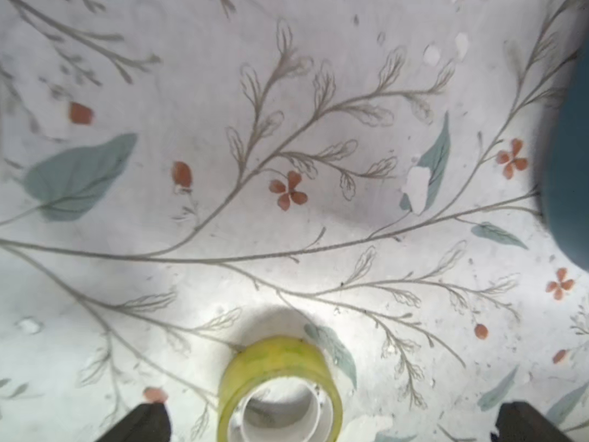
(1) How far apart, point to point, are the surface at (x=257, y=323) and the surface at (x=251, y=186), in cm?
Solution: About 4.6 cm.
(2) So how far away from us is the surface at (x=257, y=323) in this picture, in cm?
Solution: About 13.3 cm.
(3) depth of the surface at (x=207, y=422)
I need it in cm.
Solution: About 13.8 cm.
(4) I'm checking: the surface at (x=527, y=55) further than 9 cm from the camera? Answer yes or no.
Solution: Yes.
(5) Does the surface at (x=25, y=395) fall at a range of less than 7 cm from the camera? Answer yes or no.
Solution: No.
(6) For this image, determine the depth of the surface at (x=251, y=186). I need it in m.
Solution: About 0.120 m.
